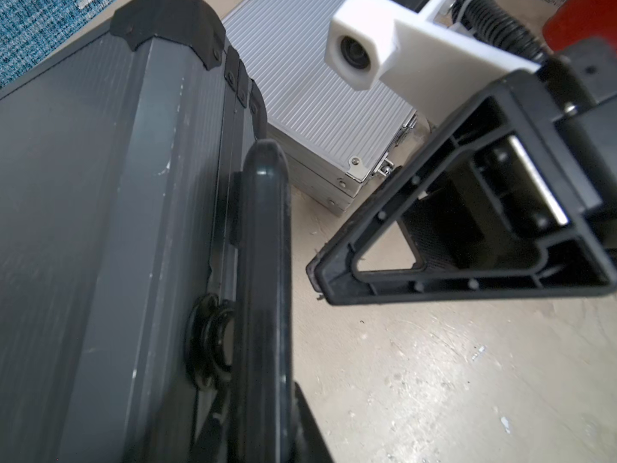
How much extra depth does the tabletop at (x=464, y=380) have over the dark grey case at (x=19, y=269)?
0.173 m
Does the silver case at (x=307, y=91) sit beyond the 0.43 m mark from the camera? Yes or no?
no
Kindly provide the distance between the dark grey case at (x=19, y=269) and the silver case at (x=307, y=91).
0.240 m
What's the as-the-crow-flies distance from pixel (x=156, y=91) to the tabletop at (x=464, y=380)?
0.296 m
